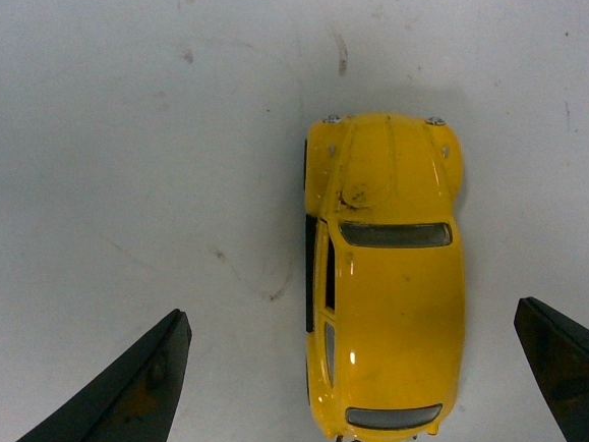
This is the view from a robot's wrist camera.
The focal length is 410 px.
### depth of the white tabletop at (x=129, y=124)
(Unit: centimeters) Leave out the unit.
12.9

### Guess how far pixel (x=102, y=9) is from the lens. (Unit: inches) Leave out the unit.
5.0

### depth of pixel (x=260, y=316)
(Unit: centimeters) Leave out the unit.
13.4

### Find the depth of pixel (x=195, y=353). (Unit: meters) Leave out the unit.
0.134

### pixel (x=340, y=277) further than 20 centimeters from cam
No.

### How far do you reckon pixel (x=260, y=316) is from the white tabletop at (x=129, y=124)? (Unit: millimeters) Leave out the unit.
74

